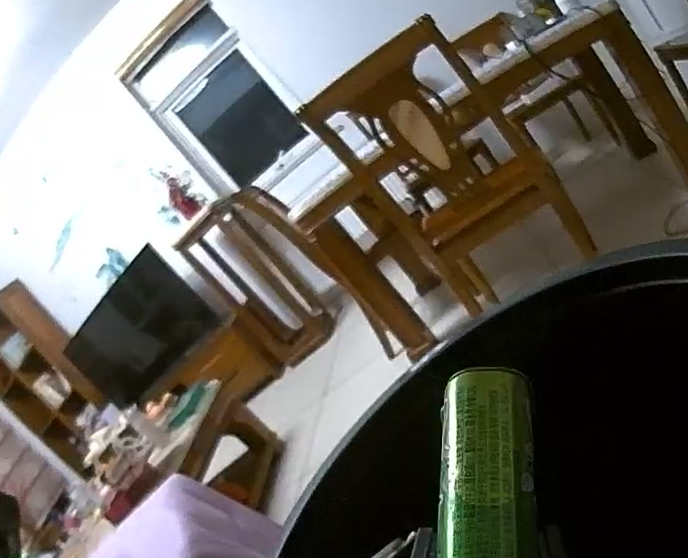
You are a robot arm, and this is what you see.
estimated depth of the spot at pixel <70, 209> (metres): 4.07
estimated depth of the spot at pixel <170, 546> (metres): 0.42
estimated depth of the spot at pixel <225, 233> (metres): 3.70
estimated depth of the spot at pixel <204, 153> (metres): 3.97
estimated depth of the spot at pixel <443, 25> (metres): 3.43
